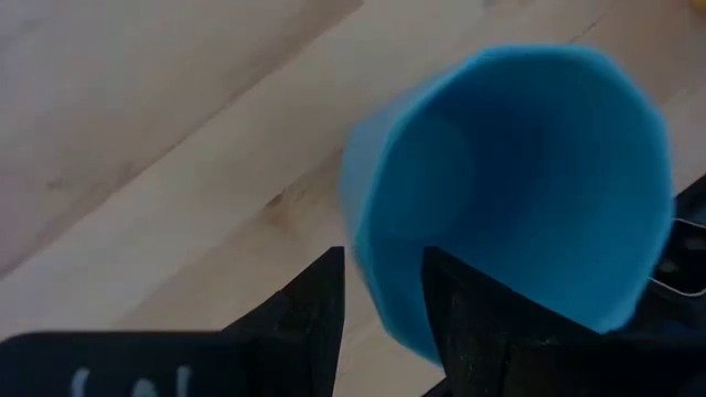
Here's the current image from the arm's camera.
Work out which of the surface at (47, 222) and the surface at (405, 306) is closer to the camera.

Of the surface at (47, 222) and the surface at (405, 306), the one in front from the camera's view is the surface at (405, 306).

How far from the camera would you say the mug at (530, 188) is?

The camera's distance to the mug at (530, 188) comes out to 14.3 centimeters.

How much distance separates the camera from the surface at (31, 299)?

From where the picture was taken, the surface at (31, 299) is about 16.7 centimeters away.

If you measured straight from the surface at (423, 32) to the mug at (530, 188) with a ruler, what would you get?

Measured in 3D, the distance from the surface at (423, 32) to the mug at (530, 188) is 8.9 centimeters.

What's the depth to the surface at (284, 243)?

The depth at the surface at (284, 243) is 18.2 centimeters.

